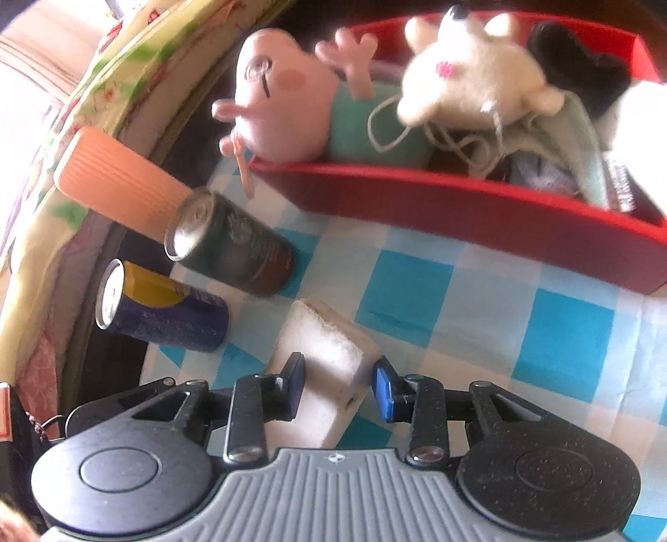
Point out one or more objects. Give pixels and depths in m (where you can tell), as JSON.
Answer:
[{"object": "dark green can", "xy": [234, 250], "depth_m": 0.195}, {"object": "orange ribbed tumbler", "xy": [113, 184], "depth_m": 0.180}, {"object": "white plush", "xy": [471, 79], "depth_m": 0.106}, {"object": "floral fabric", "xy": [92, 104]}, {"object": "red bin", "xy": [459, 209], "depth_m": 0.148}, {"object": "blue-and-yellow can", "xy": [163, 313], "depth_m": 0.205}]

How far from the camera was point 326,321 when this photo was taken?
0.158 m

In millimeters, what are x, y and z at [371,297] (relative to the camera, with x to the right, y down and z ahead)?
(24, 5, 211)

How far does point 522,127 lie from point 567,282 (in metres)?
0.092

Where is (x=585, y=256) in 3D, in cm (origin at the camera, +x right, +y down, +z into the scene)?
(12.9, -1.7, 12.2)

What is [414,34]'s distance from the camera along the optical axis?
0.125m

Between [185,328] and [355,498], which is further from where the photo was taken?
[185,328]

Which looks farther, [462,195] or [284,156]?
[284,156]

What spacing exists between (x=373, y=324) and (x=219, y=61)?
0.453 m

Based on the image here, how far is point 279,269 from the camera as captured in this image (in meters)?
0.234

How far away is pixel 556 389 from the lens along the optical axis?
0.440 ft

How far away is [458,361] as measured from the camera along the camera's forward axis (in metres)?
0.170

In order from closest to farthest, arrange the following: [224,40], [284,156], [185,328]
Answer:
[284,156] < [185,328] < [224,40]

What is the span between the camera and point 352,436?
187mm

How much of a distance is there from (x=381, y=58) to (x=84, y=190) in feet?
0.951

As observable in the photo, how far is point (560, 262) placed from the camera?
0.474ft

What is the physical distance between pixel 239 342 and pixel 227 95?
378 mm

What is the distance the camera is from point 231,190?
330 millimetres
